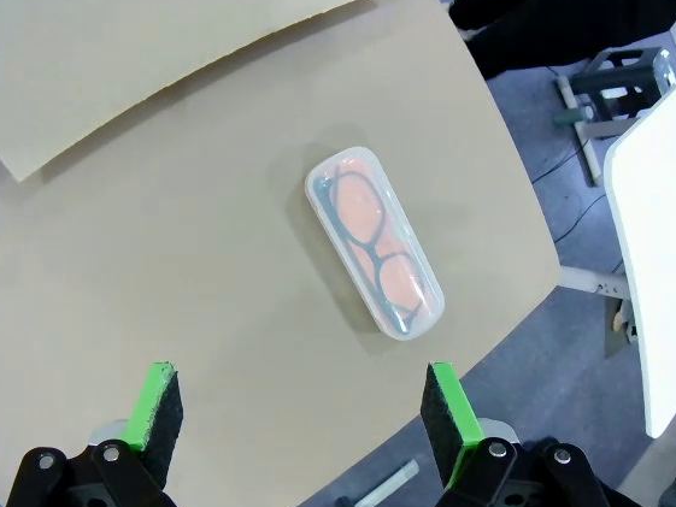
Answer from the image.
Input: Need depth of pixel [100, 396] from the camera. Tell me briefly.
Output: 289 millimetres from the camera.
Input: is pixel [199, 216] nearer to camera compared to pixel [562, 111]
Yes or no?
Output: yes
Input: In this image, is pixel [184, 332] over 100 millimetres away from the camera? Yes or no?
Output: yes
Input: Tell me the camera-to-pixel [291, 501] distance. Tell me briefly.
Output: Roughly 354 millimetres from the viewpoint.
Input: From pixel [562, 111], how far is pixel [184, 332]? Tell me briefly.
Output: They're about 1733 millimetres apart.
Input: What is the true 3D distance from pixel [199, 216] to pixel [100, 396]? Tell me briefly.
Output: Somewhere around 161 millimetres.
